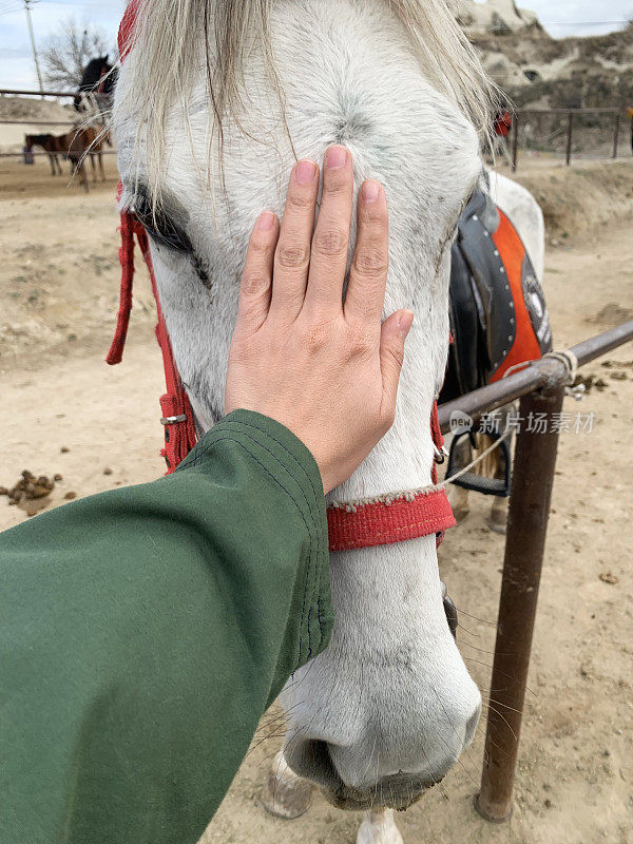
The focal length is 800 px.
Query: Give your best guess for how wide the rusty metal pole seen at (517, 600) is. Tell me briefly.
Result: It measures about 0.07 m.
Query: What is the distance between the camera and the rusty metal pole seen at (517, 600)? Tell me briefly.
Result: 1.65 m, roughly.
